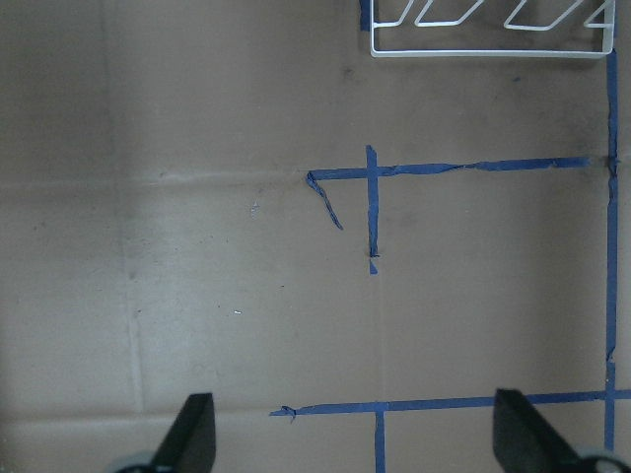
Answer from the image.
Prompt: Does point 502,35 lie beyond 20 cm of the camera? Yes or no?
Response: yes

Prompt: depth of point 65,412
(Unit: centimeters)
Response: The estimated depth of point 65,412 from the camera is 47.6 cm.

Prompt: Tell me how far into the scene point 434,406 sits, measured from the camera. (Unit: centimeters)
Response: The distance from the camera to point 434,406 is 47.5 cm.

